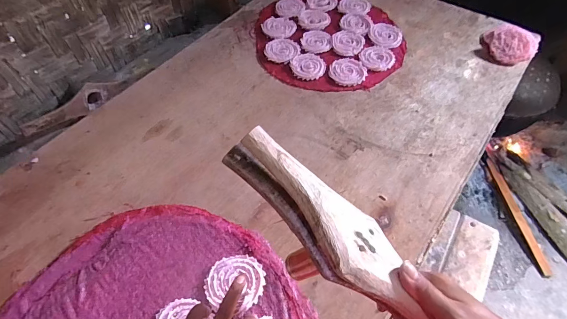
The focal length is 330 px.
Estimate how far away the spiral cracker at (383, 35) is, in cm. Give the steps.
Edge pixels: (368, 35), (402, 35)
True span ≈ 7.9 cm
Span in the image = 402 - 368 = 34 px
Depth = focal length * true span / span in the image = 330 * 7.9 / 34 = 76.7 cm
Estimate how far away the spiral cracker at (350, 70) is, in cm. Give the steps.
Edge pixels: (328, 72), (367, 73)
True span ≈ 8.3 cm
Span in the image = sqrt((367 - 328)^2 + (73 - 72)^2) = 39 px
Depth = focal length * true span / span in the image = 330 * 8.3 / 39 = 70.2 cm
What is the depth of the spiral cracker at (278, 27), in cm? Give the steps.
Edge pixels: (260, 25), (297, 28)
True span ≈ 8.7 cm
Span in the image = sqrt((297 - 260)^2 + (28 - 25)^2) = 37 px
Depth = focal length * true span / span in the image = 330 * 8.7 / 37 = 77.6 cm
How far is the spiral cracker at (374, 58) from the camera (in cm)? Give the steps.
Edge pixels: (358, 58), (395, 58)
True span ≈ 8.0 cm
Span in the image = 395 - 358 = 37 px
Depth = focal length * true span / span in the image = 330 * 8.0 / 37 = 71.4 cm
